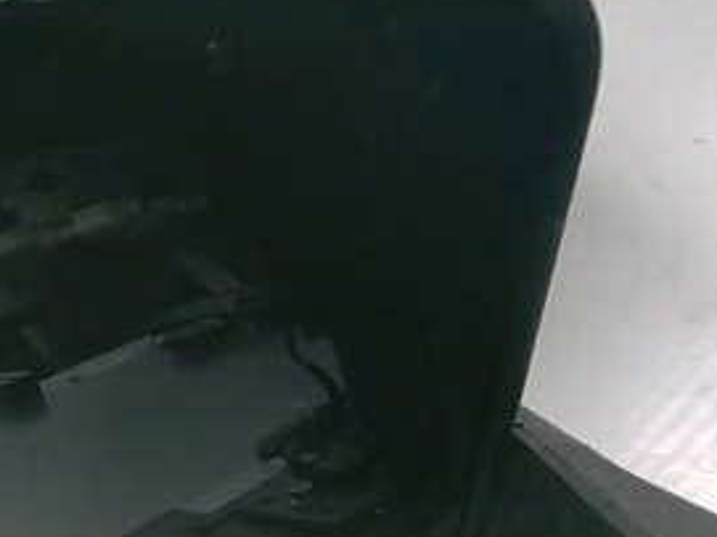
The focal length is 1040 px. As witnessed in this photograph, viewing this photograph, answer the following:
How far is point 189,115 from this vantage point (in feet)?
0.281

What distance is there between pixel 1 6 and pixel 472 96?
0.127 ft

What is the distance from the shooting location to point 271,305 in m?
0.103

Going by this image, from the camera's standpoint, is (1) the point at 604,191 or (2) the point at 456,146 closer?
(2) the point at 456,146

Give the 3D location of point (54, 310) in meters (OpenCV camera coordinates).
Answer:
(-0.030, 0.004, 0.099)

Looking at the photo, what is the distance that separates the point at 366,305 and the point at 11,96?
4.1 centimetres

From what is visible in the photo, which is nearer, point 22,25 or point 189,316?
point 22,25

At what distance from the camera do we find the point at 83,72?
0.081 m

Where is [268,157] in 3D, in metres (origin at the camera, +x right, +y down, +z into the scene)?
(-0.008, -0.010, 0.090)

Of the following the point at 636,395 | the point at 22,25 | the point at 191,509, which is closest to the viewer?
the point at 22,25

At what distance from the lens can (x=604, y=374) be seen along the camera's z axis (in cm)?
25.5

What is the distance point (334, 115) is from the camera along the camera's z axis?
88 mm

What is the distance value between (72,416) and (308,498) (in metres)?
0.031

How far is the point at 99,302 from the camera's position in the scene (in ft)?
0.326

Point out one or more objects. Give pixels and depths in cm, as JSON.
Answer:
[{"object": "glossy phone", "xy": [154, 281], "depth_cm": 9.8}]

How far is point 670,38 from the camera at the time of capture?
25.6cm

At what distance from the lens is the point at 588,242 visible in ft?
0.843

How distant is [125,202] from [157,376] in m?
0.024
